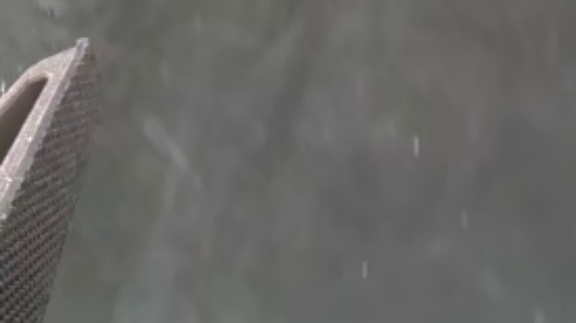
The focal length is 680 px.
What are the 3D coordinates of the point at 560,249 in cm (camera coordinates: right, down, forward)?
(9.6, 3.0, 24.0)

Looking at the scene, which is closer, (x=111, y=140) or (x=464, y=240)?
(x=464, y=240)

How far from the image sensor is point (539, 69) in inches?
9.33

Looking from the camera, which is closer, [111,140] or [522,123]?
[522,123]

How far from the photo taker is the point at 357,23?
25.3 cm

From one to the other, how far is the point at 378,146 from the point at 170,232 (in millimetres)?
92

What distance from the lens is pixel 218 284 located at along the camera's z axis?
275 millimetres

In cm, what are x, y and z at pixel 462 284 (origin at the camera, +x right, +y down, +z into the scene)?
(6.3, 4.4, 25.0)

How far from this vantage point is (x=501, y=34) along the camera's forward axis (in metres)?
0.24

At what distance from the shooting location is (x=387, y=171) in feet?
0.83

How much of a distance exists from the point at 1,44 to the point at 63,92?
0.20 m

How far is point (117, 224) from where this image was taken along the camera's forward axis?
284mm

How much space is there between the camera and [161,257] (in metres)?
0.28

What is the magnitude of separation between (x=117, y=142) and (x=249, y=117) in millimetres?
58

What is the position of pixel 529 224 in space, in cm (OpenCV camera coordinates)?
(8.5, 2.2, 24.2)

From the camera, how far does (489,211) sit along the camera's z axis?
0.24 meters

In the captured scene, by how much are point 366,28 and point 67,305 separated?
170 mm

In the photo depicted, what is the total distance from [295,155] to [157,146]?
0.190ft

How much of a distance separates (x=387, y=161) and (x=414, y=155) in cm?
1.0

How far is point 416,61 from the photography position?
248mm
